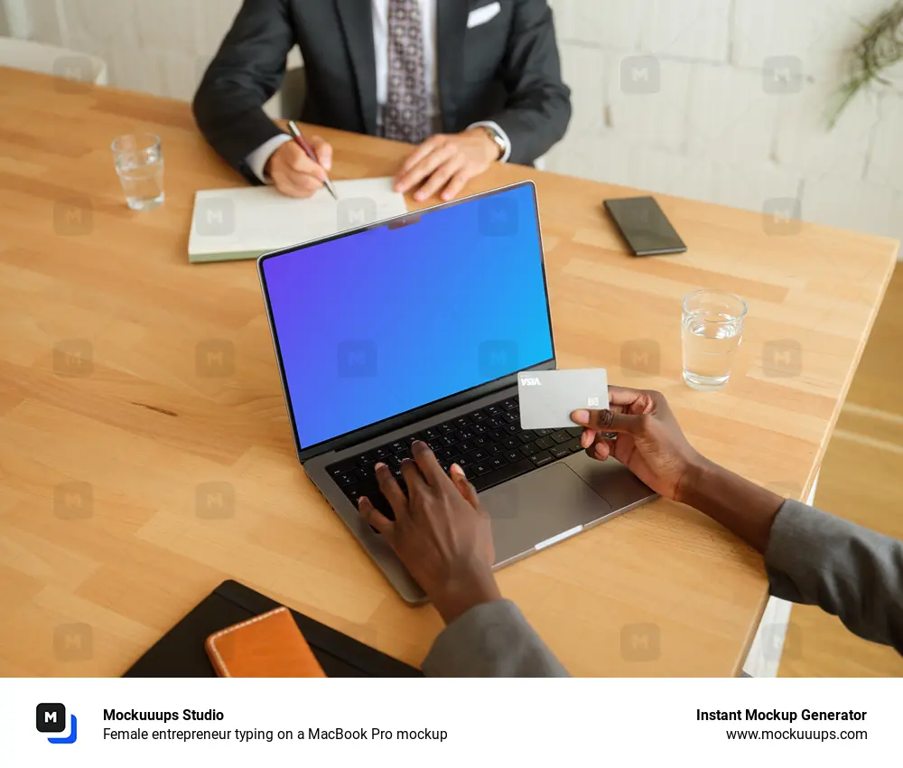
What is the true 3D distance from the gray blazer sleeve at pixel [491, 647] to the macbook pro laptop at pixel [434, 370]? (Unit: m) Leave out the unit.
0.35

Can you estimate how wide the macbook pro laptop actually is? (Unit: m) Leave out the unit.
0.30

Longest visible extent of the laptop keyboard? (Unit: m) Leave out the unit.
0.26

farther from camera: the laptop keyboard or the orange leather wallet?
laptop keyboard

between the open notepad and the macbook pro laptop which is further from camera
open notepad

